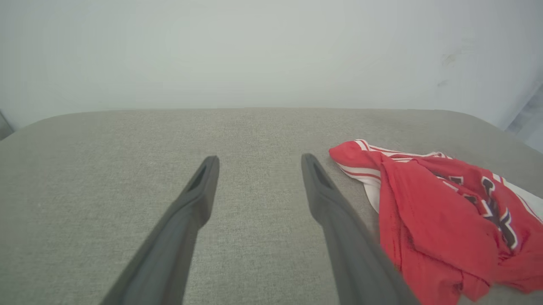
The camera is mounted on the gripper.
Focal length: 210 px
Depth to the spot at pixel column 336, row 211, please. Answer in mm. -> 72 millimetres
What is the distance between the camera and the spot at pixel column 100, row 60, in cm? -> 51.6 centimetres
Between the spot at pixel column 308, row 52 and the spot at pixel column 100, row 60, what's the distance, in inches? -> 21.6 inches
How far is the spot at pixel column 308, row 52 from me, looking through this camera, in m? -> 0.580 metres
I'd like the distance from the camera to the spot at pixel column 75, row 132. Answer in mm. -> 347 millimetres
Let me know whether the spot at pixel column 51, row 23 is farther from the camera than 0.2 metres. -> yes
